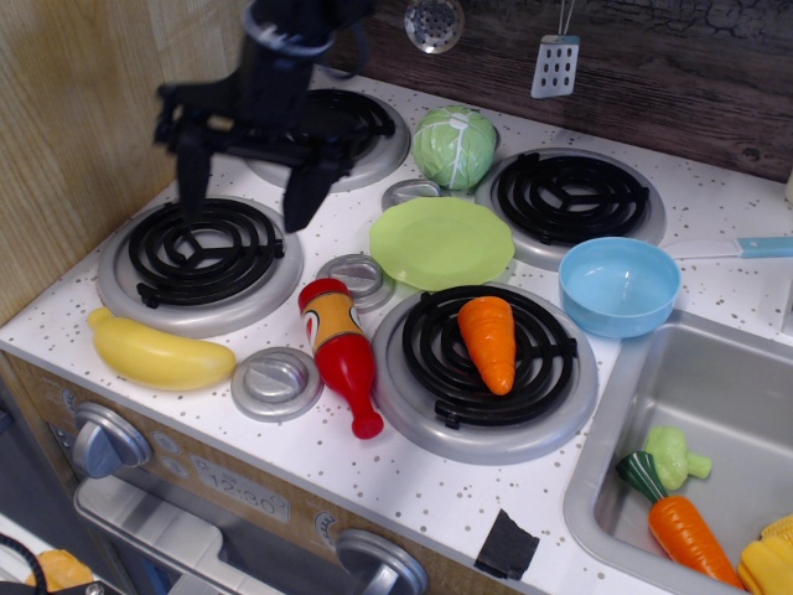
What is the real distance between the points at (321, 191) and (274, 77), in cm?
7.0
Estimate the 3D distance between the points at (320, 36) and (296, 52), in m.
0.018
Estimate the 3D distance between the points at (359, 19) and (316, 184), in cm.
8.7
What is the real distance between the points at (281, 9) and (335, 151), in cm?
8.3
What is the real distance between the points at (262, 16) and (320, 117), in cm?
6.2
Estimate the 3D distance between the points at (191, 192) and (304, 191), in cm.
5.7
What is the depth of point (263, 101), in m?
0.348
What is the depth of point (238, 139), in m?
0.372
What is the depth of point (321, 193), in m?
0.394
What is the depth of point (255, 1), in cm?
32.3
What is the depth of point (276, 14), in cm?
32.1
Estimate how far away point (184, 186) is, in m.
0.375
